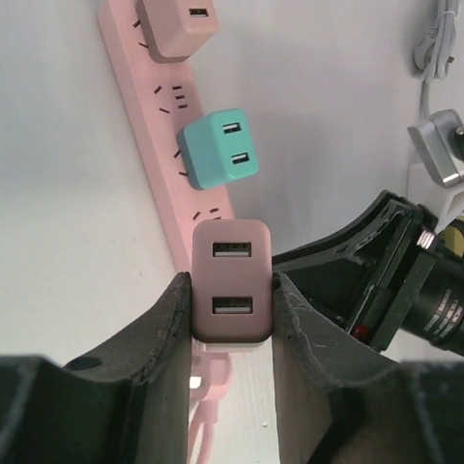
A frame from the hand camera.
To make the pink USB plug @ 232,241 bump the pink power strip by a sideways shove, should the shove go rightward or leftward, as the camera sees it?
A) rightward B) leftward
B

If I put my fingers on the right side of the pink USB plug @ 232,241, from the camera's view, are they between the pink USB plug @ 232,241 and the pink power strip?
A) yes B) no
B

For which would a laser rangefinder at the camera measure a longer light flight time: the pink USB plug @ 232,241 or the pink power strip?
A) the pink power strip B) the pink USB plug
A

Suppose a sound pulse were emitted from the camera. Which would it hit sooner, the pink USB plug @ 232,241 or the teal USB plug @ 215,140?
A) the teal USB plug B) the pink USB plug
B

